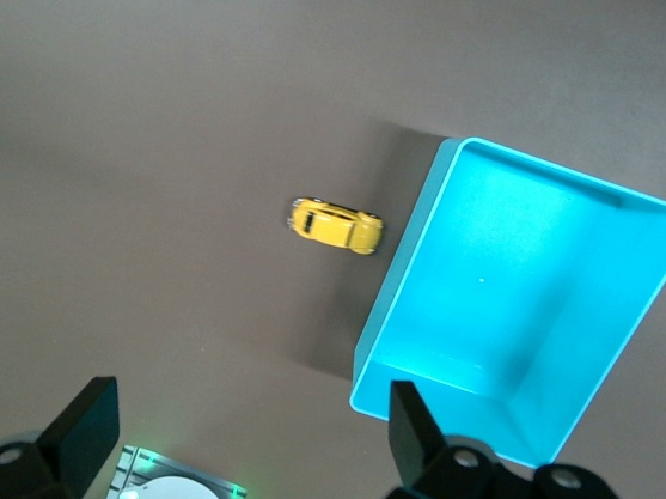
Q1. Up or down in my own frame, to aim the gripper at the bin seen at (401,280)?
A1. Down.

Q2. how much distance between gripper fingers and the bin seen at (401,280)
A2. 31 cm.

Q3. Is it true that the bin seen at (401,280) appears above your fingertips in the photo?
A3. Yes.

